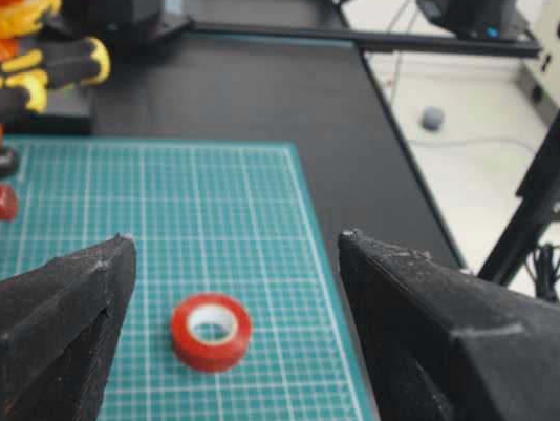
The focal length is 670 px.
Seen from the camera, of the spot at (x=415, y=273) and the spot at (x=411, y=168) the further one is the spot at (x=411, y=168).
The distance between the lens and the spot at (x=101, y=299) is 5.2 in.
Given the spot at (x=220, y=229) and the spot at (x=387, y=129), the farther one from the lens is the spot at (x=387, y=129).
As the crow flies, the spot at (x=220, y=229) to the spot at (x=101, y=299) is 18.2 in.
In this photo, of the spot at (x=379, y=387) and the spot at (x=216, y=195), the one closer to the camera is the spot at (x=379, y=387).
